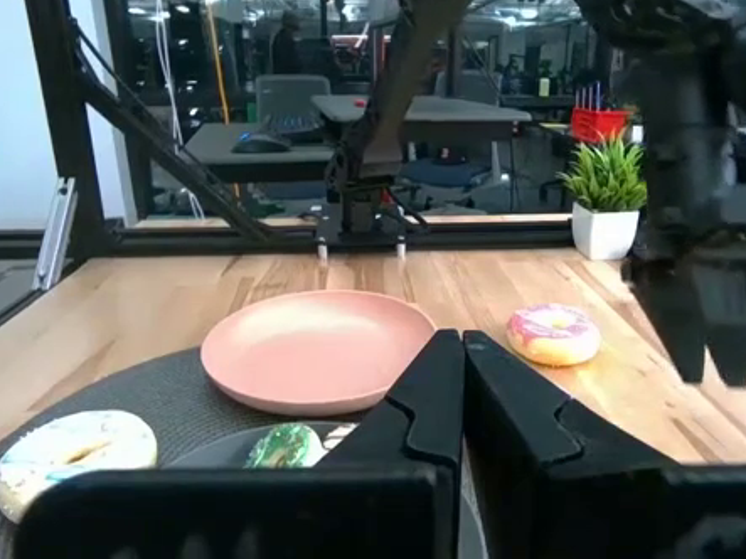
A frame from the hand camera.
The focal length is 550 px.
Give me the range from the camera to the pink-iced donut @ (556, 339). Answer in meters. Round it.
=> 0.48
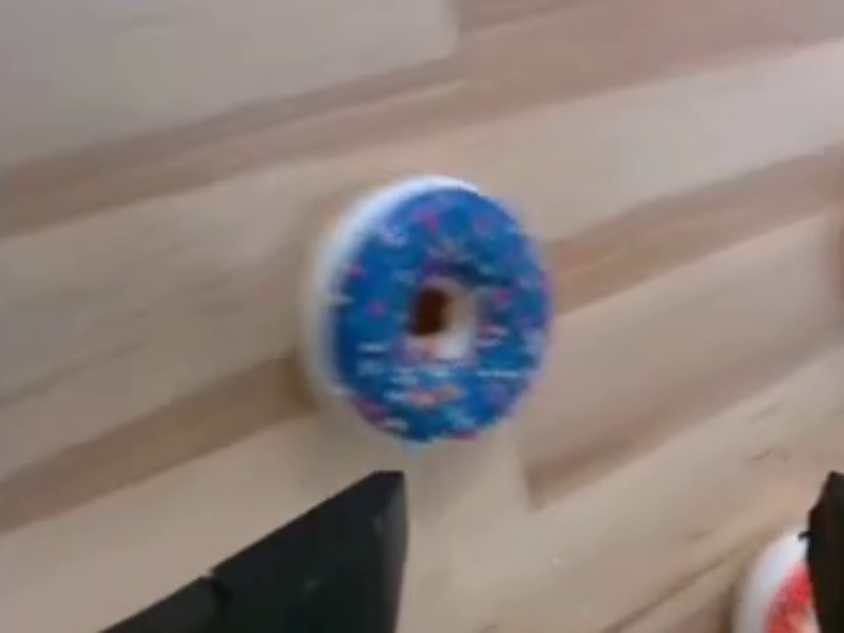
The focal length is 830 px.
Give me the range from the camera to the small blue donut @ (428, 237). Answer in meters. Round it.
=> 0.14
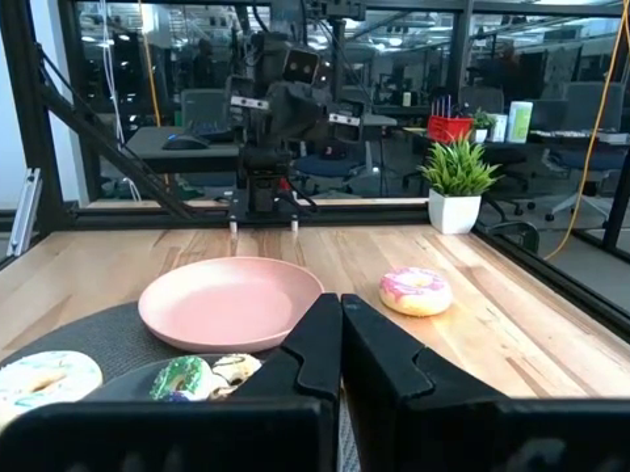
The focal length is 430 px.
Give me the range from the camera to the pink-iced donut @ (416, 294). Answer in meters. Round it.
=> 0.48
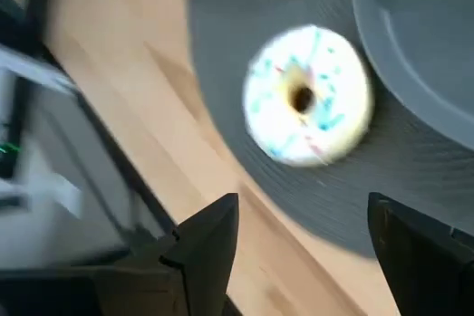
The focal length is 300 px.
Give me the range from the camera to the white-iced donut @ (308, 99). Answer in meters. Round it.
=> 0.18
